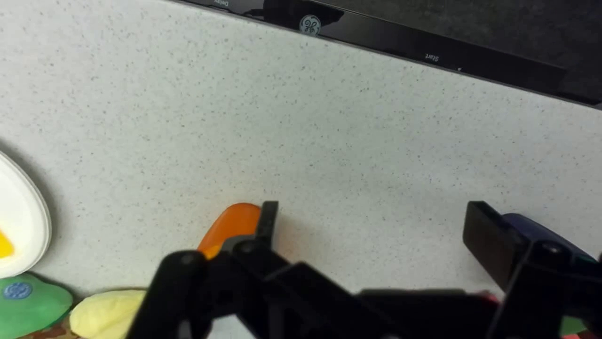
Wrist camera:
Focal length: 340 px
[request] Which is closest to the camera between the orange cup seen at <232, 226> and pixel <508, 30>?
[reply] The orange cup seen at <232, 226> is nearer the lens.
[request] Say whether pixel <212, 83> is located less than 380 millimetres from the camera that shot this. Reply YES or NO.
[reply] YES.
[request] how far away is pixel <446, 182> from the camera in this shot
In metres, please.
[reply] Pixel <446, 182> sits about 0.342 metres away.
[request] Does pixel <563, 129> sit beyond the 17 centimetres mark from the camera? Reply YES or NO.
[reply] YES.
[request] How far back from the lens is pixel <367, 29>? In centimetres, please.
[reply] Depth: 33.1 centimetres.
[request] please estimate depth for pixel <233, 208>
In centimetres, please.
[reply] The depth is 33.7 centimetres.
